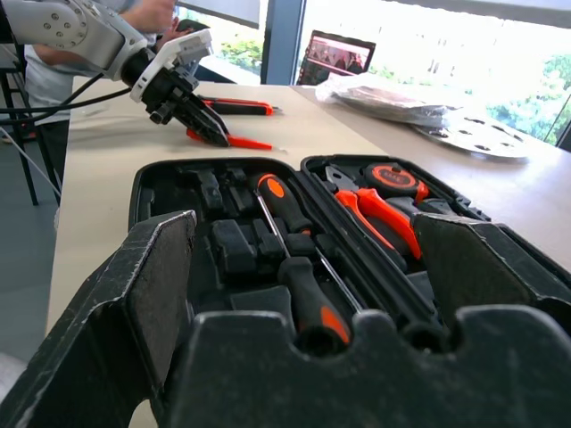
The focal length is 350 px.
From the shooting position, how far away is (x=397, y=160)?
1.277 feet

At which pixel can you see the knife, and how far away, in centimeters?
(235, 107), 52.0 centimeters

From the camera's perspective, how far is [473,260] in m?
0.072

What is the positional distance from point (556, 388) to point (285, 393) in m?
0.033

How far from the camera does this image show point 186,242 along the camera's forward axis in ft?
0.316

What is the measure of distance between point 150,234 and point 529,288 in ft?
0.233

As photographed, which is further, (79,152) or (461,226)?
(79,152)

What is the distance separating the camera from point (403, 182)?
34.5 cm

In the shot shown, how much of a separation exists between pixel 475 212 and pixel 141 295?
31.4 centimetres

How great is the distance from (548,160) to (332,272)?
1.694 ft

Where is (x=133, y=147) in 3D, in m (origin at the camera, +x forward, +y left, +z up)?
(0.386, 0.162, 0.072)

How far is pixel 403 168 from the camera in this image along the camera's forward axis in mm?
385

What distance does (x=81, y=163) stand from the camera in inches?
13.55

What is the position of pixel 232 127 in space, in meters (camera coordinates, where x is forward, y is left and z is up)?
(0.469, 0.064, 0.114)

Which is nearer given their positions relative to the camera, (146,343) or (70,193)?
(146,343)

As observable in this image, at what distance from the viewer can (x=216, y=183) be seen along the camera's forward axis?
298 millimetres

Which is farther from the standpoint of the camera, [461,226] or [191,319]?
[191,319]

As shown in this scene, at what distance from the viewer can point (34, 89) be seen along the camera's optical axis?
3.452 ft
